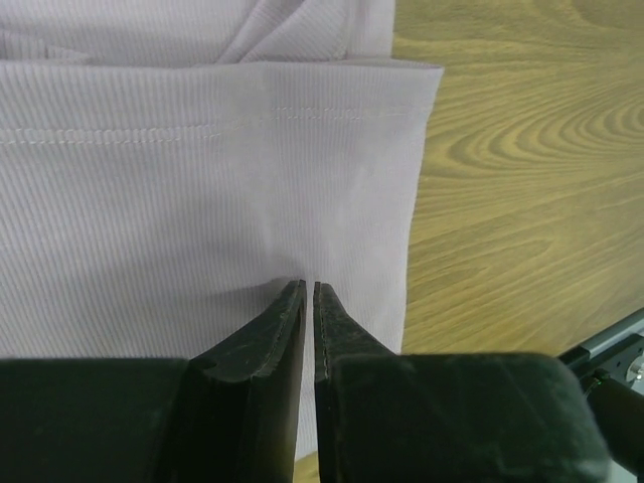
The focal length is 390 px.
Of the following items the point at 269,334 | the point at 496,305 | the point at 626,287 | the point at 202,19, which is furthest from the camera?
the point at 626,287

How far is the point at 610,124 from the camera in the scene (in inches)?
10.16

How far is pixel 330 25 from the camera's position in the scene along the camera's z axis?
138 millimetres

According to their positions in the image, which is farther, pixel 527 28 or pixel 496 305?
pixel 496 305

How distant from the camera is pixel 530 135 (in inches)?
8.76

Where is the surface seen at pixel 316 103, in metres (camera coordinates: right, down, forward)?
(-0.003, -0.053, 0.144)

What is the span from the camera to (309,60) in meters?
0.140

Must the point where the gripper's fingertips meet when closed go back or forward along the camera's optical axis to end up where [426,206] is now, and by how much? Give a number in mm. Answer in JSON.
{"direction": "forward", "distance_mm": 51}

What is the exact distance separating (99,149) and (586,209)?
0.300 metres

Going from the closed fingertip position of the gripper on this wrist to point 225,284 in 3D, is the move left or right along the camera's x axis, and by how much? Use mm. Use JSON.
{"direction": "left", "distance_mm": 32}

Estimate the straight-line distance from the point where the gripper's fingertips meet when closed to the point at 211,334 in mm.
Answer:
43

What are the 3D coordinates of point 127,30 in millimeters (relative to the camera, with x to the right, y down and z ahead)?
(-58, -64, 114)

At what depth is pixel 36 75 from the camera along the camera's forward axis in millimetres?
100

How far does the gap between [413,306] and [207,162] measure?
0.139 m

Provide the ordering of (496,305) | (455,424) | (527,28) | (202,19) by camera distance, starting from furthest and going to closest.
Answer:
(496,305)
(527,28)
(202,19)
(455,424)

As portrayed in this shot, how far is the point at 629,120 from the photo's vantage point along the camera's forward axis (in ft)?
0.878

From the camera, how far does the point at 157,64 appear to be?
0.397 feet

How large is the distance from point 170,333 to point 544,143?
0.226m

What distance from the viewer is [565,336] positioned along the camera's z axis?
325 mm

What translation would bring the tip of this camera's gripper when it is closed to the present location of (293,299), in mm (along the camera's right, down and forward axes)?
(-4, 1, -20)

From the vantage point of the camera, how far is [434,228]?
208 millimetres

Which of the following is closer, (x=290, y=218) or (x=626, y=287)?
(x=290, y=218)

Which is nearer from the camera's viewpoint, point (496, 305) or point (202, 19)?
point (202, 19)

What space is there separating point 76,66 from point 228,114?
0.141 ft

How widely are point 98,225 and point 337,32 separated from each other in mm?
104

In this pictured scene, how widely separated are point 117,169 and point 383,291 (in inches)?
5.19

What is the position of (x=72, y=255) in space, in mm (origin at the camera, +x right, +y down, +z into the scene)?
(-77, 2, 119)
